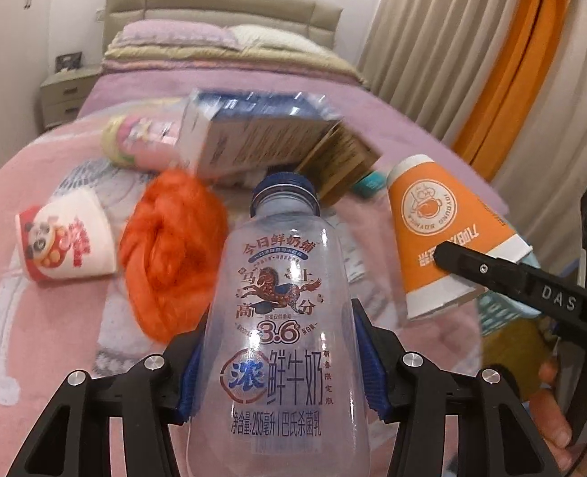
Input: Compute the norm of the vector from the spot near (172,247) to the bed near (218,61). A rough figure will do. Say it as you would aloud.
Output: one hundred fifty-two centimetres
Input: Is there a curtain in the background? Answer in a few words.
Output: Yes, on the right side.
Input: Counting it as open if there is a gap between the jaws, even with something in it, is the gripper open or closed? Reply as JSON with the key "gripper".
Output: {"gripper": "open"}
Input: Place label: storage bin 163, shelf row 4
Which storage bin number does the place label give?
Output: The label gives storage bin 163.
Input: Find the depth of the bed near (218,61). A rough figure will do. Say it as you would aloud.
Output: one hundred twenty-six centimetres
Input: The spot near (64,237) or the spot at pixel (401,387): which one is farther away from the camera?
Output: the spot near (64,237)
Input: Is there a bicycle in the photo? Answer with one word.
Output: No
